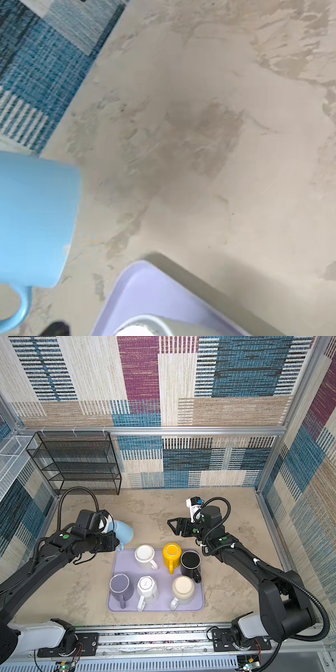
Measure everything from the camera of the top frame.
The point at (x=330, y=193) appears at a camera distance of 296 millimeters.
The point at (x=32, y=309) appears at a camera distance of 522 millimeters.
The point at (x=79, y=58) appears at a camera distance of 788 millimeters.
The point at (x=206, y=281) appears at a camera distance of 349 millimeters.
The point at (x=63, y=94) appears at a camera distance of 786 millimeters.
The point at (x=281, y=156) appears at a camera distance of 343 millimeters.
